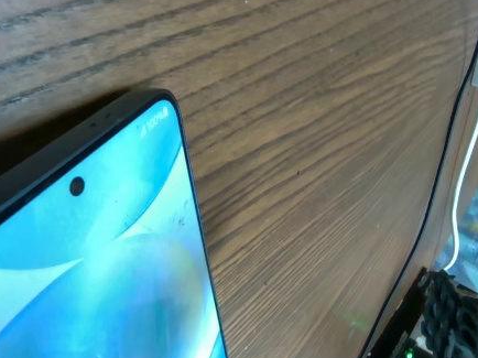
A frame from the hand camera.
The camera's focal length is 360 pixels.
what's the in-plane offset to the phone from the tool tip's line
(in mm)
=> 39 mm to the left, 23 mm up
